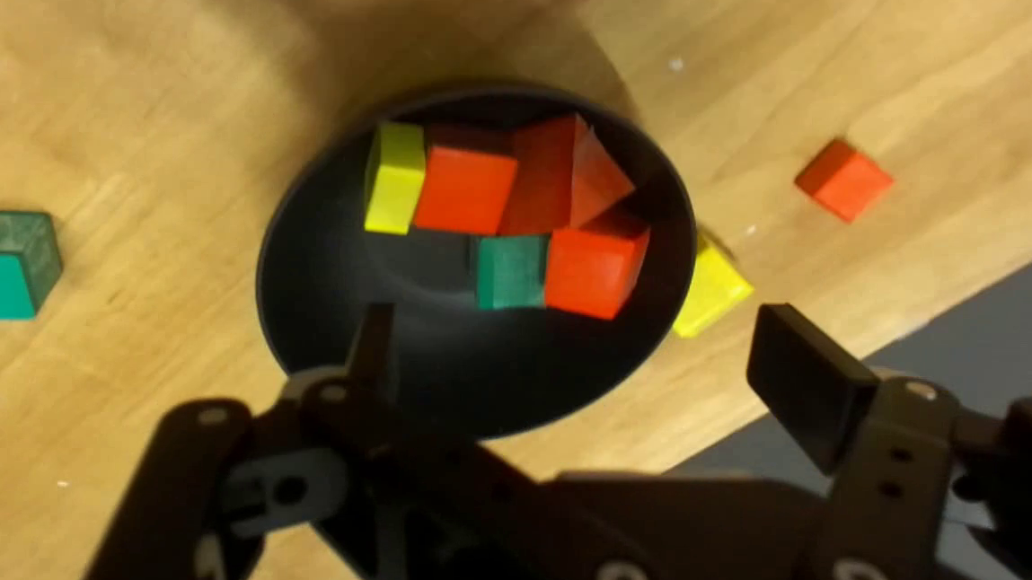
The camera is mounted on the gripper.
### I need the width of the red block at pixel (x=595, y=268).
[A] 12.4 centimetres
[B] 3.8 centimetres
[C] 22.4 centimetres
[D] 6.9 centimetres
[B] 3.8 centimetres

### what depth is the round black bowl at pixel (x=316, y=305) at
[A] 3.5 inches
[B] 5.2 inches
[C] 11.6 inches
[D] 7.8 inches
[C] 11.6 inches

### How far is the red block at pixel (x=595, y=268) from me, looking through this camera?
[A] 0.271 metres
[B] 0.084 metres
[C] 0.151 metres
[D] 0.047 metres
[A] 0.271 metres

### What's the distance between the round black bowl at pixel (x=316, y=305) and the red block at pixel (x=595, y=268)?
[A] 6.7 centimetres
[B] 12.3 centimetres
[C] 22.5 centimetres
[B] 12.3 centimetres

